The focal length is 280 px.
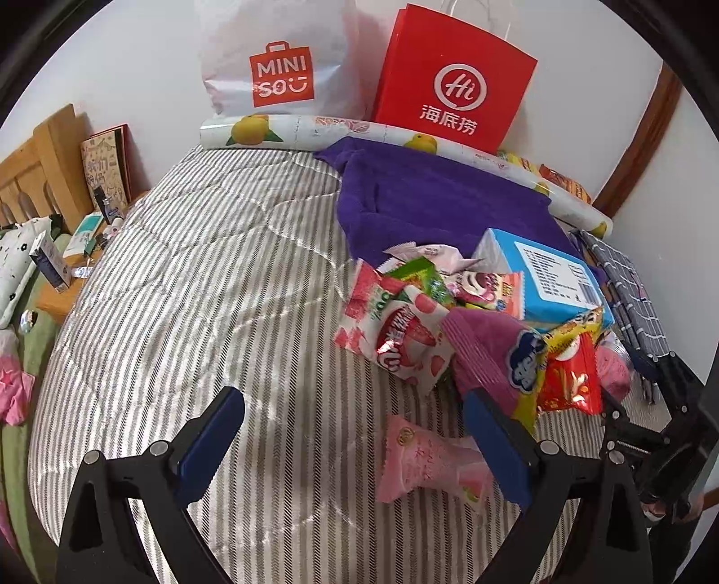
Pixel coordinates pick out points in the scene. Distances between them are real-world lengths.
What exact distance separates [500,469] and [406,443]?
2.94 inches

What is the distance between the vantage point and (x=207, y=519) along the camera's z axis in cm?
10.6

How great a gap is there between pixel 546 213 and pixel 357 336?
0.397 metres

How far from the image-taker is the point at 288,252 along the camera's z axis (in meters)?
0.230

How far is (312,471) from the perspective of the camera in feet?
0.449

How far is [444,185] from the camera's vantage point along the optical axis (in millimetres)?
355

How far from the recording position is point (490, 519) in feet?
0.425

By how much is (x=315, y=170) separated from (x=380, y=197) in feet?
0.339

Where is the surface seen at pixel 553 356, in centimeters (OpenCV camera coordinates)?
(13.5, 3.0, 15.2)

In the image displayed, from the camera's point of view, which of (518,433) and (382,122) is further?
(382,122)

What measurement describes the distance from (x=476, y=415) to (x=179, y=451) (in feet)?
0.345

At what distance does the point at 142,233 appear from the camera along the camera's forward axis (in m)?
0.214

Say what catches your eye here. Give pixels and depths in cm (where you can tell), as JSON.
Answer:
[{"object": "purple towel", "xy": [441, 198], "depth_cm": 33.0}, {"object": "wooden bedside shelf", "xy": [54, 288]}, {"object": "white plastic bag", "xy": [279, 68]}, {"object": "small pale pink packet", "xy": [427, 463], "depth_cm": 12.8}, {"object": "red paper bag", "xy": [454, 86], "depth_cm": 29.4}, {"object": "printed roll", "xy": [315, 130], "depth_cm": 31.7}]

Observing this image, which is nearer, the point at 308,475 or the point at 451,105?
the point at 308,475

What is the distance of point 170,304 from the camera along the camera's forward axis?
0.587ft

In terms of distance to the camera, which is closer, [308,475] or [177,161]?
[308,475]

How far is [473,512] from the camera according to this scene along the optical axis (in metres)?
0.132

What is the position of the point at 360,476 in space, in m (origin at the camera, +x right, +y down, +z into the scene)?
(0.003, 0.095, 0.140)
